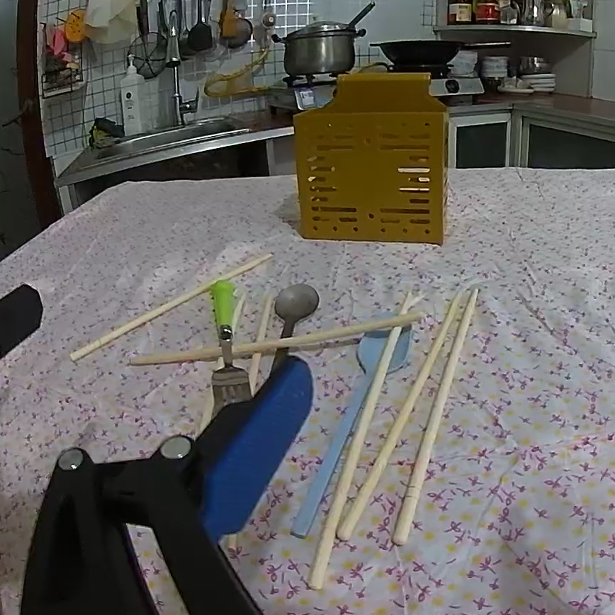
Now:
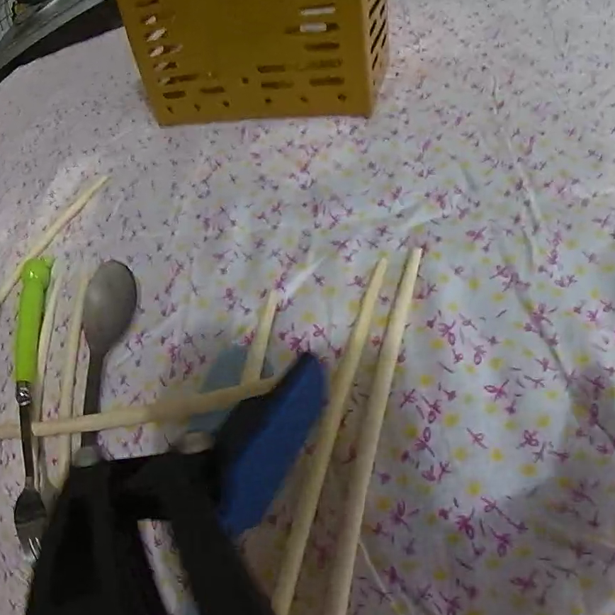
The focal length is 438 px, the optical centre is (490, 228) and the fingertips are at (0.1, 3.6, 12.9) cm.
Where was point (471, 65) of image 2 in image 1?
[496, 222]
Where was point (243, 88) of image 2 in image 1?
[369, 221]
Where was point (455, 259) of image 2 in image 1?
[494, 294]
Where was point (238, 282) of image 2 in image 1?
[381, 299]
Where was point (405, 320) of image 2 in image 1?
[472, 312]
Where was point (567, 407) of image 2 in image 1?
[551, 339]
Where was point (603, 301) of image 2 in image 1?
[568, 307]
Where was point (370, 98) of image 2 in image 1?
[442, 234]
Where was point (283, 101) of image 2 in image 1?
[392, 231]
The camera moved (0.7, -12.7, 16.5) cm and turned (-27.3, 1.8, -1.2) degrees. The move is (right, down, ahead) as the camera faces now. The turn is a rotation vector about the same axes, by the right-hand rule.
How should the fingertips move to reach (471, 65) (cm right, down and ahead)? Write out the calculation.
Match in image 1: (496, 222)
Lens distortion: too large to triangulate
Estimated depth ≈ 27.2 cm
Right of the camera ≈ -1.2 cm
Down from the camera ≈ -10.6 cm
From the fingertips = (right, down, depth) − fingertips = (-1.2, -10.6, 27.2) − (0.1, 3.6, 12.9) = (-1.3, -14.2, 14.3) cm
Would the fingertips close on that exact spot? no
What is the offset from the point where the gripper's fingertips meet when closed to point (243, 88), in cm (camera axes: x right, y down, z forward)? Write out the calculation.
Match in image 1: (369, 221)
Lens distortion: too large to triangulate
Estimated depth ≈ 21.1 cm
Right of the camera ≈ -14.0 cm
Down from the camera ≈ -7.9 cm
From the fingertips = (right, down, depth) − fingertips = (-14.0, -7.9, 21.1) − (0.1, 3.6, 12.9) = (-14.1, -11.5, 8.2) cm
Would the fingertips close on that exact spot? no
